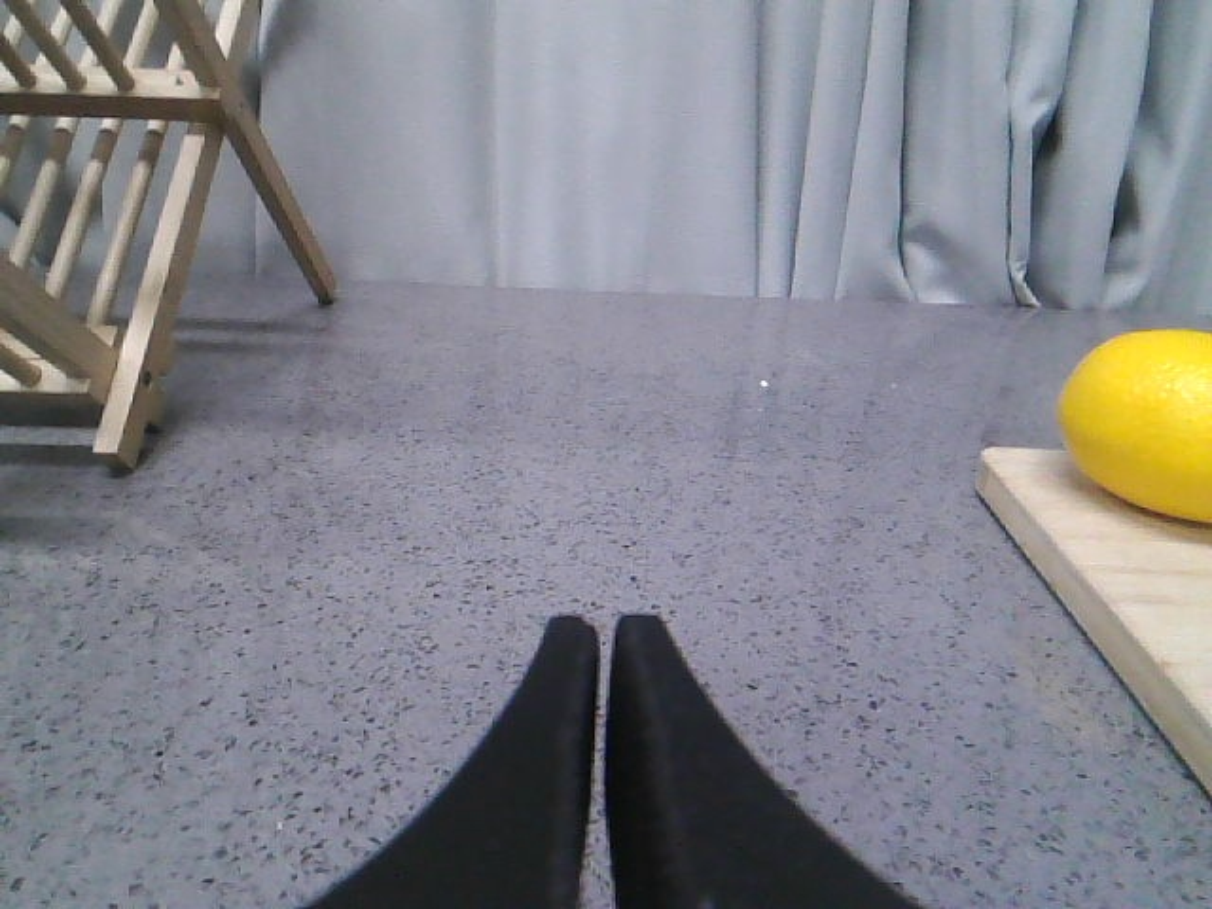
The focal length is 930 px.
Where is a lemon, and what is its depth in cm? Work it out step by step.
Position in the image: (1140, 423)
Edge pixels: (1134, 332), (1134, 504)
Span in pixels = 504 - 332 = 172 px
Actual span ≈ 6.1 cm
Depth = focal length * actual span / span in pixels = 930 * 6.1 / 172 = 33.0 cm
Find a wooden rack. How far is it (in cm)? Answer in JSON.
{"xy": [175, 226], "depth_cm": 42.2}
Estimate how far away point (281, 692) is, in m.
0.26
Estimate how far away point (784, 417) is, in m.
0.47
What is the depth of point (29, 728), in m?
0.24
